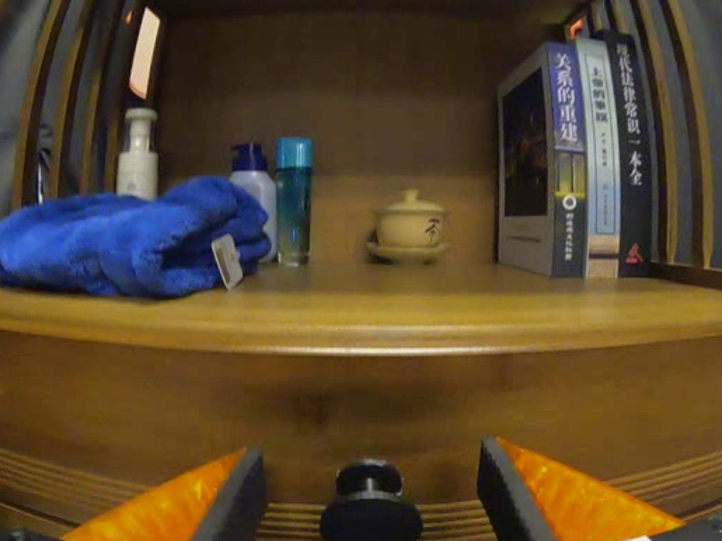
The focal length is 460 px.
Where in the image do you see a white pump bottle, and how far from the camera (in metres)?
(138, 156), 0.453 metres

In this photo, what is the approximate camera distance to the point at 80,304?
22.6cm

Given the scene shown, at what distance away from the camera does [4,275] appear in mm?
245

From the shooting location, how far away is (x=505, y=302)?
0.865 feet

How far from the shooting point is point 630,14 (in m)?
0.358

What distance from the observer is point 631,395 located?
7.74 inches

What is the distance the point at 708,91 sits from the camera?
0.959 ft

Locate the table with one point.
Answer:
(384, 307)

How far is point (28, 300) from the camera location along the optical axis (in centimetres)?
22.3

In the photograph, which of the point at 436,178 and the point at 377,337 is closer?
the point at 377,337

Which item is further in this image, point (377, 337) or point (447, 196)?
point (447, 196)

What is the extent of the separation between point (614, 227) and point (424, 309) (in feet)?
0.805

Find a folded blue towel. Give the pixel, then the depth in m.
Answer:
(125, 240), 0.229 m

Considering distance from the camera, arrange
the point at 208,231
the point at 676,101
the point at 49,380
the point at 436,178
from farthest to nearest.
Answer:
1. the point at 436,178
2. the point at 676,101
3. the point at 208,231
4. the point at 49,380

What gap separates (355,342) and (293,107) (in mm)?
464

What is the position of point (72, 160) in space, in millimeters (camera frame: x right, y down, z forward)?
(-282, -123, 373)

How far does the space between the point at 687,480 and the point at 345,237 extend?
1.566 ft

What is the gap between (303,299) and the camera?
27.0cm

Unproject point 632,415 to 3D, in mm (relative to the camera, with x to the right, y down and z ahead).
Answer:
(141, 87, 198)

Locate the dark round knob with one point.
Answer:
[370,509]

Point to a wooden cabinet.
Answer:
[356, 408]

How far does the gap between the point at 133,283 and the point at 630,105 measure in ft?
1.478

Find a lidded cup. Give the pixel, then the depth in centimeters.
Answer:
(410,226), 47.8 centimeters
